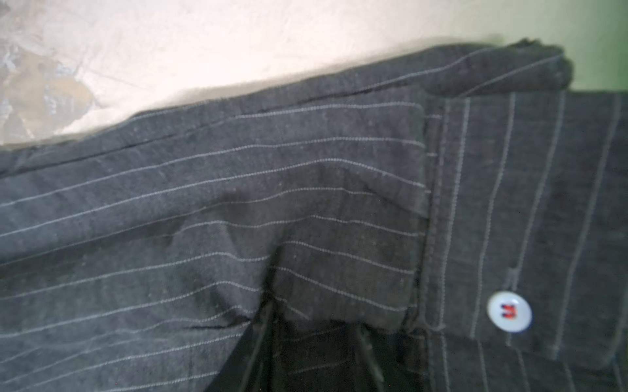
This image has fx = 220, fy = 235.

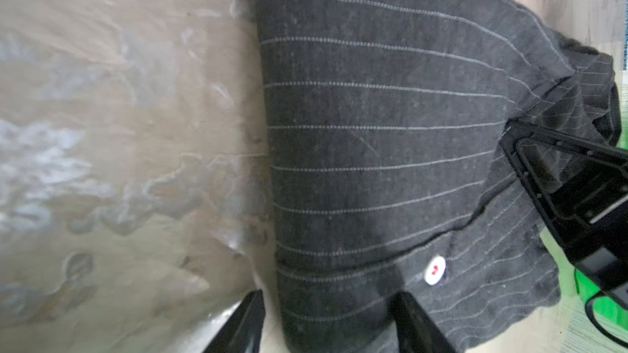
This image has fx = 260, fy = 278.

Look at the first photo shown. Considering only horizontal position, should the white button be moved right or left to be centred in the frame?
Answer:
Left
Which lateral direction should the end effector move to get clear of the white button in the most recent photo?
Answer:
Left
